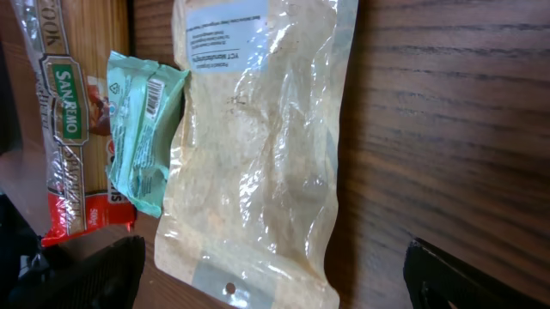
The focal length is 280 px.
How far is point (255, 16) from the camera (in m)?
0.13
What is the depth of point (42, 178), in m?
0.52
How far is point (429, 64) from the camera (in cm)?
12.1
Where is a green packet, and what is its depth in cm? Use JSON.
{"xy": [146, 82], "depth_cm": 21.2}
